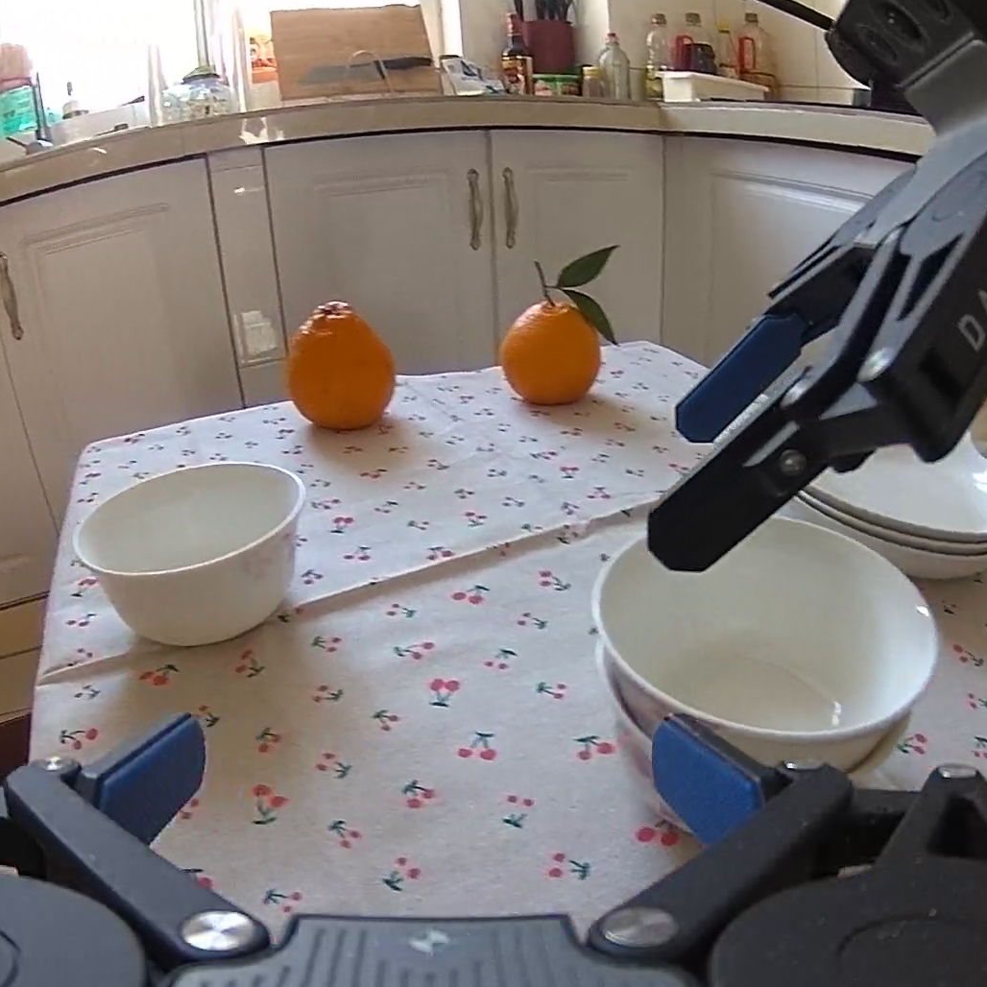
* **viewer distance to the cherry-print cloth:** 268 millimeters.
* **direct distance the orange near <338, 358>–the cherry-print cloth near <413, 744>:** 319 millimeters.
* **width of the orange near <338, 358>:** 88 millimeters.
